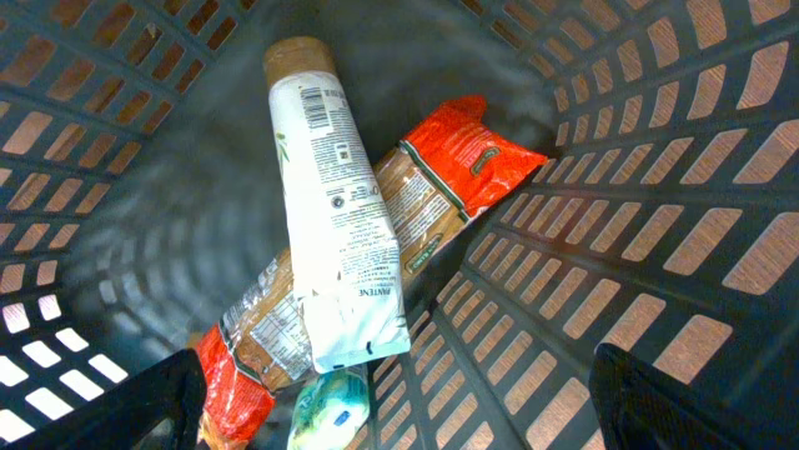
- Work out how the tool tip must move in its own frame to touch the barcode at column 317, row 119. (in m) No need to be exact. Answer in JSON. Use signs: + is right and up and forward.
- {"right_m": -0.05, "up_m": 0.02, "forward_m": 0.19}
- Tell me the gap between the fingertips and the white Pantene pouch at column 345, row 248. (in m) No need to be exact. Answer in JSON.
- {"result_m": 0.16}
